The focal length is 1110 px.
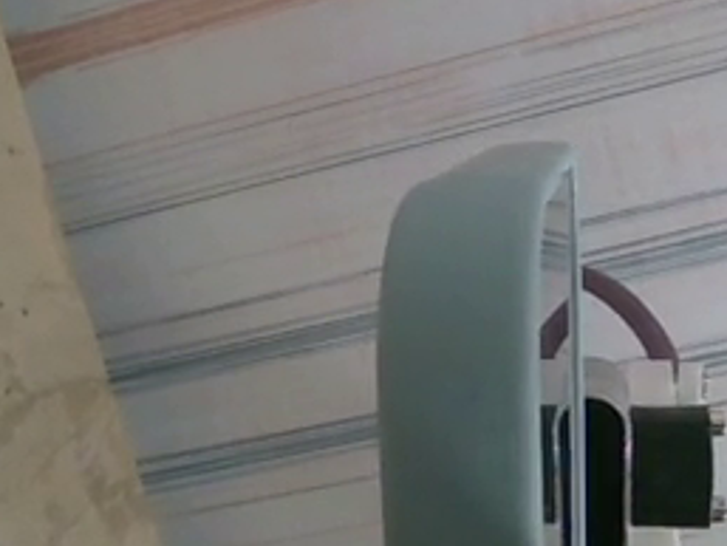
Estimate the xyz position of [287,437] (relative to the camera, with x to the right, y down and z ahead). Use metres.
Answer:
(-0.051, 0.112, 0.766)

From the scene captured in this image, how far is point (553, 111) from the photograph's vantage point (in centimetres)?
68.7

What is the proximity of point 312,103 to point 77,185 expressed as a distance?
17.1cm

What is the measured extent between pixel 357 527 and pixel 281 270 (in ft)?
0.62

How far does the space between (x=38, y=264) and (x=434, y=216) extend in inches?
23.44

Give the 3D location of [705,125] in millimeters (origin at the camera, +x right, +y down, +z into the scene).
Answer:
(214, -92, 673)

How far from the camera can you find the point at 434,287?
0.08m

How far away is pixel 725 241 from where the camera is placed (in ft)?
2.25

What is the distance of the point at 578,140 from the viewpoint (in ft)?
2.26

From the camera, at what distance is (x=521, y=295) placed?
80mm

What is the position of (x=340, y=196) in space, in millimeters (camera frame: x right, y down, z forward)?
(-14, -50, 722)

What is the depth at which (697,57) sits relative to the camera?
66.5cm

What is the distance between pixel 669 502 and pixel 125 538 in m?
0.52

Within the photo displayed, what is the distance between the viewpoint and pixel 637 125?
0.68 metres

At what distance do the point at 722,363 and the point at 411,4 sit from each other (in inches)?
12.00

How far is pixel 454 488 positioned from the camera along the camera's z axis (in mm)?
79

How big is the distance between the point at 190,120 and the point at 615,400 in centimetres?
56.1

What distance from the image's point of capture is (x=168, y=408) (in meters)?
0.78

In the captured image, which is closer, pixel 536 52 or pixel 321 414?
pixel 536 52
